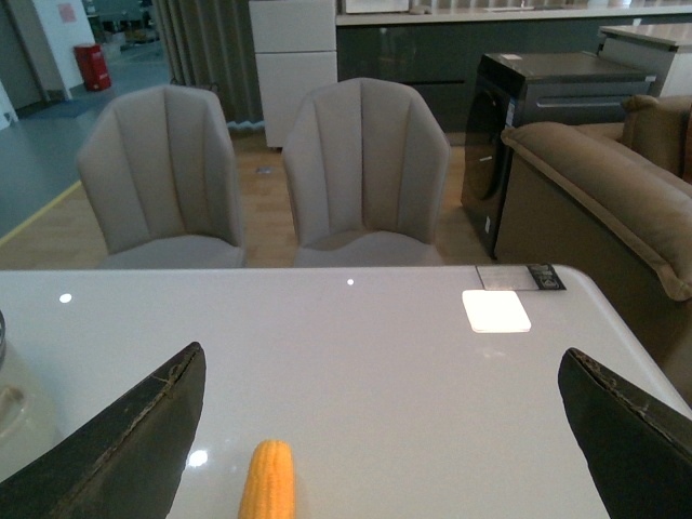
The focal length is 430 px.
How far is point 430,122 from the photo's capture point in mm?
1171

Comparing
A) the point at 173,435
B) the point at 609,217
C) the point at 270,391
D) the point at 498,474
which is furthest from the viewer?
the point at 609,217

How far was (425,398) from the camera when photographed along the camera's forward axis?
53.1 cm

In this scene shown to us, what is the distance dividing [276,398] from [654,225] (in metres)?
0.98

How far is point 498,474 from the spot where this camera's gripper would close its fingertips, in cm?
42.4

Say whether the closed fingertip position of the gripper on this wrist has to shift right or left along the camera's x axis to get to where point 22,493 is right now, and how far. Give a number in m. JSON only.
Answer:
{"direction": "left", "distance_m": 0.052}

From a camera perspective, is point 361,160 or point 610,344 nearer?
point 610,344

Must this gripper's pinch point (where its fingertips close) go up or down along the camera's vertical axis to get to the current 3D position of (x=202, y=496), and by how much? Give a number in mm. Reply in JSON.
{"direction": "down", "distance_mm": 203}

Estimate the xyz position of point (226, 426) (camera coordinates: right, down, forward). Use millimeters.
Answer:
(-137, 186, 492)

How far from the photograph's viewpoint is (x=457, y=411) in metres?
0.51

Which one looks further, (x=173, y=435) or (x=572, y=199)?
(x=572, y=199)

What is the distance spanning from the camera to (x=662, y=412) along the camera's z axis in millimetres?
76

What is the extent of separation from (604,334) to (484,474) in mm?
318

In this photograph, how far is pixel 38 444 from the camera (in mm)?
424

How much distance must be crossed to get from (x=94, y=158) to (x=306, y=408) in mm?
1124

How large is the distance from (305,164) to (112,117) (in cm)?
58.9

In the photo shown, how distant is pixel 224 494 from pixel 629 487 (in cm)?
42.1

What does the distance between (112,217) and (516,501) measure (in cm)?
135.9

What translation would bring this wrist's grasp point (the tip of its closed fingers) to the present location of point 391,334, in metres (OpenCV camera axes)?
(0.059, 0.080, 0.532)

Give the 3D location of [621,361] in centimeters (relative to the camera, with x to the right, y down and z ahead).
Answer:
(37.4, 13.2, 58.1)

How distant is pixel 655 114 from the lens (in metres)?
1.41

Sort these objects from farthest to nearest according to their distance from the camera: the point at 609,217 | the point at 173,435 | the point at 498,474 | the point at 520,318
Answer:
the point at 609,217 > the point at 520,318 > the point at 498,474 > the point at 173,435

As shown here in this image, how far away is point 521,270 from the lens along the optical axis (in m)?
0.76

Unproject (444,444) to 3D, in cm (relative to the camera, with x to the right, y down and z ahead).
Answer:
(10.9, 20.0, 47.5)

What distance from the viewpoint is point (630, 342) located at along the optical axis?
612 mm

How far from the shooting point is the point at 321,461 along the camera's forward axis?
1.486 ft

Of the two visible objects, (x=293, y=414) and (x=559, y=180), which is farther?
(x=559, y=180)
